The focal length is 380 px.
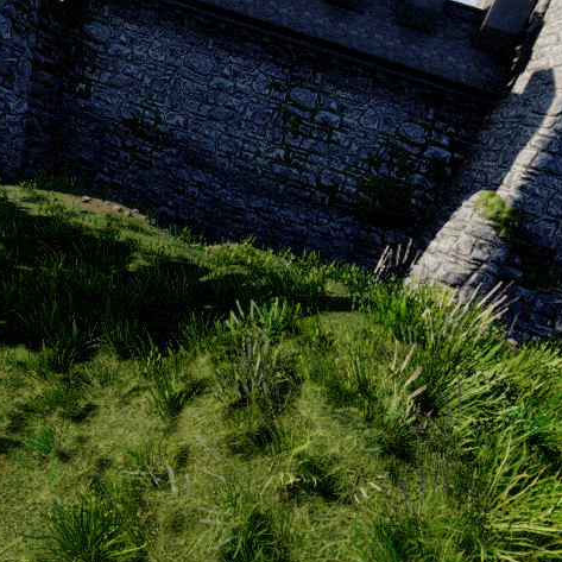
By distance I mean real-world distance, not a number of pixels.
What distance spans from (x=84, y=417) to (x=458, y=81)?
679 inches

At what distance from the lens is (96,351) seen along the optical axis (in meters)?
6.62

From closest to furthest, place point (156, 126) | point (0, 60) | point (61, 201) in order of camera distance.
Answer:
point (61, 201) < point (0, 60) < point (156, 126)

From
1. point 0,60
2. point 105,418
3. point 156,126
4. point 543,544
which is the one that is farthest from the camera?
point 156,126

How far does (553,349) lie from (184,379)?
1455 centimetres

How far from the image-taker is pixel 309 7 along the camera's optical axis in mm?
15002

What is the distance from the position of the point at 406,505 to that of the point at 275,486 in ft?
4.27

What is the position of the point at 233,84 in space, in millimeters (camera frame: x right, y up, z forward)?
(-2192, 8840, 16579)

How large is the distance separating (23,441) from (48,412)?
692 millimetres

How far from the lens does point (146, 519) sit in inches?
161

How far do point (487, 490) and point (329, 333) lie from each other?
104 inches

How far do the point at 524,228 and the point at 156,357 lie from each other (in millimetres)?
13496

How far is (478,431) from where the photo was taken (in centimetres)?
433

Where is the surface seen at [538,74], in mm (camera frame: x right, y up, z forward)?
(9014, 7335, 13835)

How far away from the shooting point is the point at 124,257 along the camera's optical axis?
10194 millimetres

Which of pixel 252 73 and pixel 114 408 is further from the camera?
pixel 252 73

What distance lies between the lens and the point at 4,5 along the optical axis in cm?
1268

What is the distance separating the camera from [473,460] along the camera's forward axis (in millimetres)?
4086

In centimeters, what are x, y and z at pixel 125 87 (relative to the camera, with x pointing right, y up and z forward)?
(-736, 912, 1695)

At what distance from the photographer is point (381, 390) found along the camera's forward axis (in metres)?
5.04

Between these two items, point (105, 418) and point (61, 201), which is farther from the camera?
point (61, 201)

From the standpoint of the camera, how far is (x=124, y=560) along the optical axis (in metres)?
3.80
